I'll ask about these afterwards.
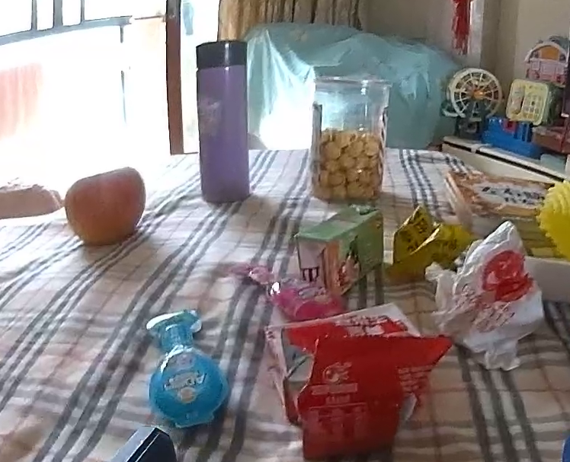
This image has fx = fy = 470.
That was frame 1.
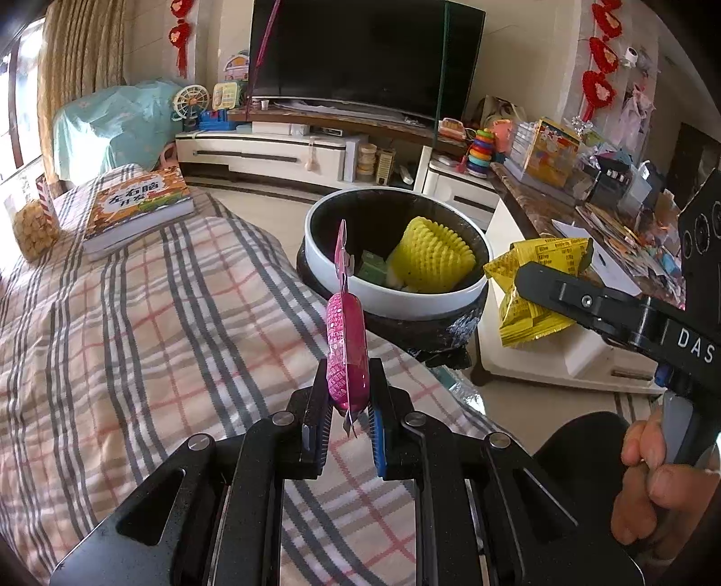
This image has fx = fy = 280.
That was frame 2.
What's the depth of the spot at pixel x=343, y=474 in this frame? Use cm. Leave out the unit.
13.5
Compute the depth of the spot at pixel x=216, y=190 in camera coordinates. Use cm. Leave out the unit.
140.8
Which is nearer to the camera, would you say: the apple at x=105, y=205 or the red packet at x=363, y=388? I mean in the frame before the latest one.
red packet
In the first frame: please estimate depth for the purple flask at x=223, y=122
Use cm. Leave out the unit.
54.5
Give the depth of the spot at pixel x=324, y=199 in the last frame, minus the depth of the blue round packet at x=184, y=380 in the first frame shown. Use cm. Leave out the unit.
6.0
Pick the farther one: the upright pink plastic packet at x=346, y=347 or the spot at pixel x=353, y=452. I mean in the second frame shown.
spot at pixel x=353, y=452
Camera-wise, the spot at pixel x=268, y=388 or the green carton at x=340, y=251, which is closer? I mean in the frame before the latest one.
spot at pixel x=268, y=388
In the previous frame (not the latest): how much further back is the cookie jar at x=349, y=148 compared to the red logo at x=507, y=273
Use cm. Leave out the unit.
28.0
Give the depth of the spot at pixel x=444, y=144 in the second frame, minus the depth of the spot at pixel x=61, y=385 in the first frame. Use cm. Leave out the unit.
82.5
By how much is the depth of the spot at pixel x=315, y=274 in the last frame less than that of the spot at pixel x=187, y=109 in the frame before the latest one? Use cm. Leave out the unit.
241.1
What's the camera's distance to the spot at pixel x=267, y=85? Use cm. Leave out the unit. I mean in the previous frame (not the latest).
230.8
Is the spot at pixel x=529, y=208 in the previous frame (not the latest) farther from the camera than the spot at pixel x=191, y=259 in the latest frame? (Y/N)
Y
